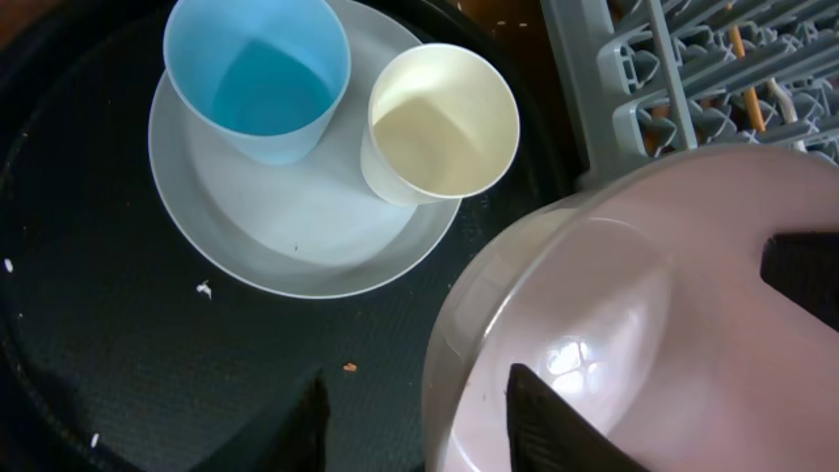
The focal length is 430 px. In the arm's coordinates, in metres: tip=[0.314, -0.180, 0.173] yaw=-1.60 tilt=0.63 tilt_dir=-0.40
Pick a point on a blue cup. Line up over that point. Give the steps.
Blue cup: pixel (254, 51)
Where the gripper would land: (344, 324)
Error right in the picture ≈ -0.057 m
Error up in the picture ≈ 0.150 m
Picture right, in the arm's axes = (cos(yaw), sin(yaw)) = (cos(-1.60), sin(-1.60)) = (-0.029, -1.000)
Picture up, in the arm's axes = (-sin(yaw), cos(yaw)) = (1.000, -0.029)
Move = error right × picture right + error up × picture up = -0.057 × (-0.029, -1.000) + 0.150 × (1.000, -0.029) = (0.152, 0.053) m
New position = tip + move = (0.314, -0.180) + (0.152, 0.053) = (0.466, -0.127) m
Distance to move = √(0.152² + 0.053²) = 0.161 m
Lined up to begin with (within 0.02 m)? 0.161 ≥ 0.02, so no
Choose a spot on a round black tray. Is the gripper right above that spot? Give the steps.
Round black tray: pixel (144, 365)
Where the gripper would land: (344, 324)
Error right in the picture ≈ -0.110 m
Error up in the picture ≈ -0.022 m
Picture right, in the arm's axes = (cos(yaw), sin(yaw)) = (cos(-1.60), sin(-1.60)) = (-0.029, -1.000)
Picture up, in the arm's axes = (-sin(yaw), cos(yaw)) = (1.000, -0.029)
Move = error right × picture right + error up × picture up = -0.110 × (-0.029, -1.000) + (-0.022) × (1.000, -0.029) = (-0.019, 0.111) m
New position = tip + move = (0.314, -0.180) + (-0.019, 0.111) = (0.295, -0.069) m
Distance to move = √((-0.019)² + 0.111²) = 0.113 m
Lined up (within 0.02 m)? 0.113 ≥ 0.02, so no
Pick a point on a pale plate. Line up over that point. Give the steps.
Pale plate: pixel (292, 224)
Where the gripper would land: (344, 324)
Error right in the picture ≈ -0.034 m
Error up in the picture ≈ 0.061 m
Picture right, in the arm's axes = (cos(yaw), sin(yaw)) = (cos(-1.60), sin(-1.60)) = (-0.029, -1.000)
Picture up, in the arm's axes = (-sin(yaw), cos(yaw)) = (1.000, -0.029)
Move = error right × picture right + error up × picture up = -0.034 × (-0.029, -1.000) + 0.061 × (1.000, -0.029) = (0.062, 0.032) m
New position = tip + move = (0.314, -0.180) + (0.062, 0.032) = (0.376, -0.148) m
Distance to move = √(0.062² + 0.032²) = 0.070 m
Lined up to begin with (within 0.02 m)? 0.070 ≥ 0.02, so no
